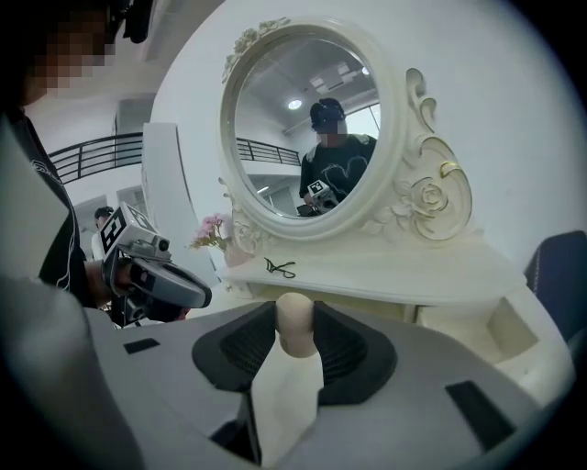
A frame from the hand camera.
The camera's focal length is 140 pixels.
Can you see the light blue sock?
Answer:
Nope
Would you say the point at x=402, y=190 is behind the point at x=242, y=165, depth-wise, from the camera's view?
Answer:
Nope
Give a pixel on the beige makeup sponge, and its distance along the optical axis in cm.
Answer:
x=294, y=323, 9.7 centimetres
